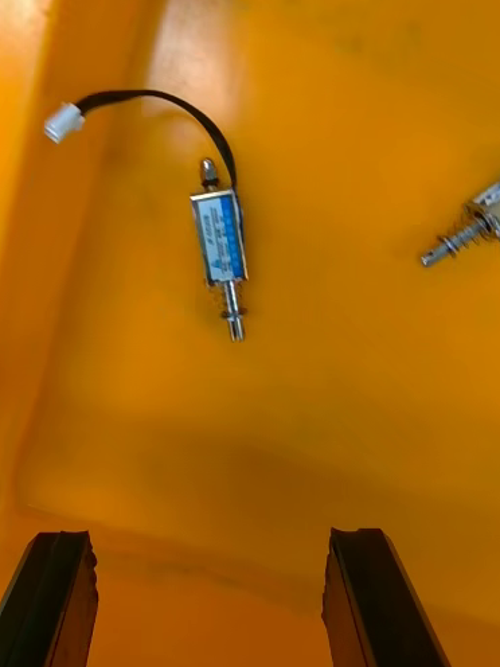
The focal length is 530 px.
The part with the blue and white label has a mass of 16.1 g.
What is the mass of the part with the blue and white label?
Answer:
Its mass is 16.1 g.
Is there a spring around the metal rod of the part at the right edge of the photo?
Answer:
Yes, a coiled spring surrounds the metal rod.
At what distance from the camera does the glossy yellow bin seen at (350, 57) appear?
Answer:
about 6.5 in
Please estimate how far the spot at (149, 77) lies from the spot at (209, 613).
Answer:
about 7.5 in
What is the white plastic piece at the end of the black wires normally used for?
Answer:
It is a connector used to plug the wires into a matching electrical socket.
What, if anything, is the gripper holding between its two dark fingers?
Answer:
The gripper is not holding anything between its fingers.
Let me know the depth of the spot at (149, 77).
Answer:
about 6.3 in
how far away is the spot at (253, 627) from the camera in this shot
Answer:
about 8.0 in
